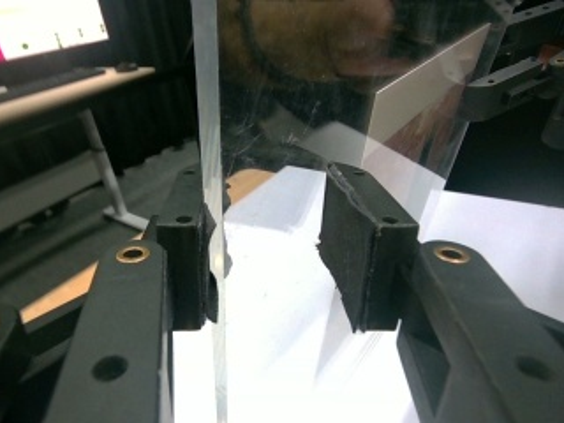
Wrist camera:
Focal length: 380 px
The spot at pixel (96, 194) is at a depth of 2.3 m.
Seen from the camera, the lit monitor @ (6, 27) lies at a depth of 1.4 m.
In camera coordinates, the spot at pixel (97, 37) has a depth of 1.7 m.
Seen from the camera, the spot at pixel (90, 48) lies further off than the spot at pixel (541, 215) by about 1.3 m.
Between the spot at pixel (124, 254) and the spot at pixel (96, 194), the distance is 2.5 m.
